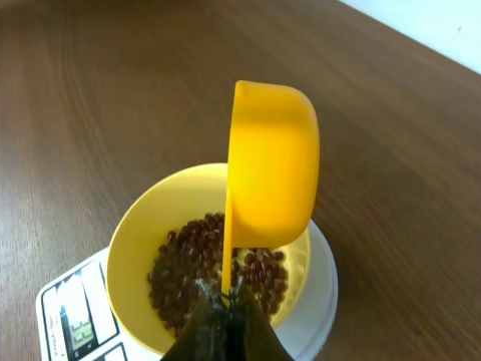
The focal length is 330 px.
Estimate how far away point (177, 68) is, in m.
0.454
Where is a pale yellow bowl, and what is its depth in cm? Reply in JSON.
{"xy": [187, 196], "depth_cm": 23.2}
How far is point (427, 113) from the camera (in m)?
0.331
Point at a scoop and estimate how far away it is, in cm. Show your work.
Pixel: (274, 140)
Endpoints: (227, 186), (315, 192)
Apparent size = √((315 - 227)² + (192 - 186)²) = 88 px
Actual size ≈ 2.9 cm
Distance from the camera = focal length · actual size / apparent size = 330 · 2.9 / 88 = 10.9 cm
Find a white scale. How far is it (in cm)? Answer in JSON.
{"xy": [82, 335], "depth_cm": 23.5}
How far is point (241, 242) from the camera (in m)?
0.107
